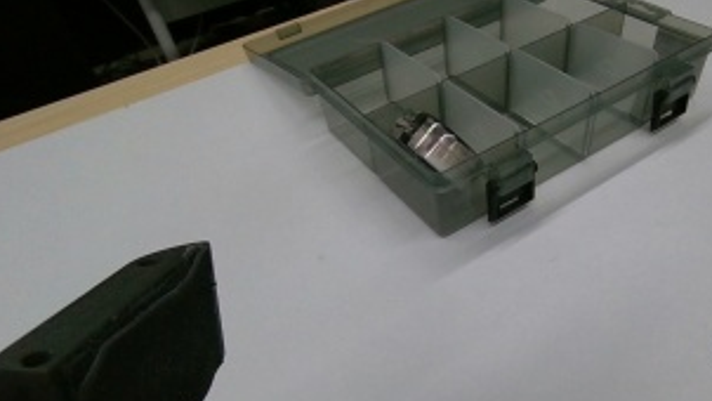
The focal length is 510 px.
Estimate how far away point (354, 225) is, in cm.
26.3
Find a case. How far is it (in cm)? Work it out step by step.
Location: (543, 76)
Edges: (343, 139), (683, 19)
Span in pixels = √((683 − 343)² + (139 − 19)²) = 361 px
Actual span ≈ 21.1 cm
Distance = focal length × actual span ÷ span in pixels = 510 × 21.1 ÷ 361 = 29.8 cm
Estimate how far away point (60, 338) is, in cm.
6.1
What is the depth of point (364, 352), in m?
0.21
